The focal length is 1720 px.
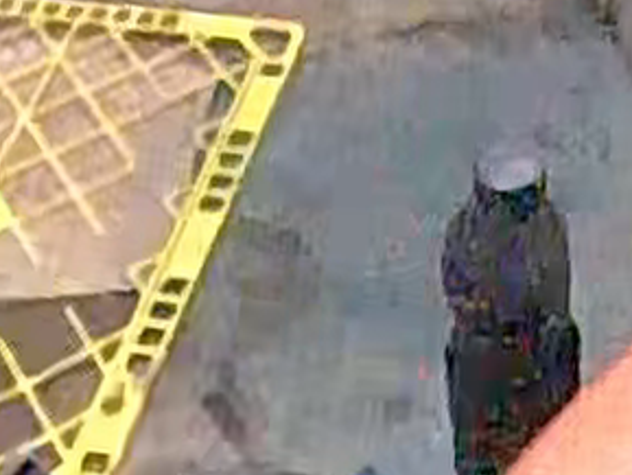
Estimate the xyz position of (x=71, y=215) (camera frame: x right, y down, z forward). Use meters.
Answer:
(-0.154, -0.014, 1.104)

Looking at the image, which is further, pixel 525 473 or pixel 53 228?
pixel 53 228

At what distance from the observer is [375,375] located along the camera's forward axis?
1.02 meters

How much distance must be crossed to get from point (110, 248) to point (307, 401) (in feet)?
0.55

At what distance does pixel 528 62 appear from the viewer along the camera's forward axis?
1181 millimetres

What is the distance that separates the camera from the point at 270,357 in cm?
102.5

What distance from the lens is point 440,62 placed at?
3.902 ft

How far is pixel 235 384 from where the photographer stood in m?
1.01

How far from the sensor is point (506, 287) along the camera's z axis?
0.82m

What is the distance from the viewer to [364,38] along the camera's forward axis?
124.1 cm

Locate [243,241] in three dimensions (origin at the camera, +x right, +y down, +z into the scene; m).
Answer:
(-0.044, 0.002, 1.077)

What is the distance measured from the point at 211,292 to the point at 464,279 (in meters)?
0.26

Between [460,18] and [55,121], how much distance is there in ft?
0.98

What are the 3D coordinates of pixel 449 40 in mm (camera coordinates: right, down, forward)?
(95, -140, 1214)

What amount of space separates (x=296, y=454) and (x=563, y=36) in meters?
0.40

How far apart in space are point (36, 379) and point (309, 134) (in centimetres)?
24.8

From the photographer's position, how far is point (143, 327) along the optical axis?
1.02 metres

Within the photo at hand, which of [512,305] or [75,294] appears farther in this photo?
[75,294]

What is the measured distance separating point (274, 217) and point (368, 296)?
0.263ft

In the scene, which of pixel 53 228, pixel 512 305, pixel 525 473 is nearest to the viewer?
pixel 525 473

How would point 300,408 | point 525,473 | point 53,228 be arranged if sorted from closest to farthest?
point 525,473 → point 300,408 → point 53,228

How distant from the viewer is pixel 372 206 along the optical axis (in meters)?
1.10

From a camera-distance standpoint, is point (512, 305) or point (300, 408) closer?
point (512, 305)
